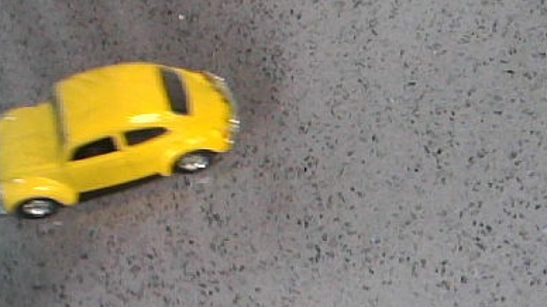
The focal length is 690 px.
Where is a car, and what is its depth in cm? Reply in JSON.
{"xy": [128, 121], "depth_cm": 25.7}
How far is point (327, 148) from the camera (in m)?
0.300
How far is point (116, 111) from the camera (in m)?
0.258
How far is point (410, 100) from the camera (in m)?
0.308
